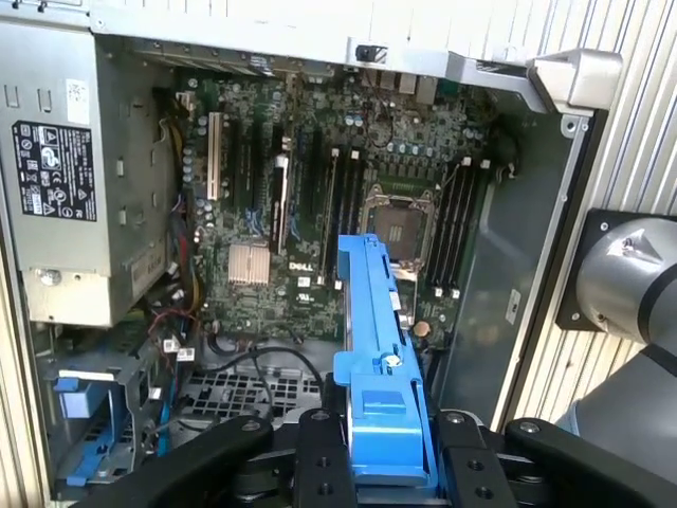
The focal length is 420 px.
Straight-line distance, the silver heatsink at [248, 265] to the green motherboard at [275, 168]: 13.9cm.
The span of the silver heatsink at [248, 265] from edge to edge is 4.5cm.
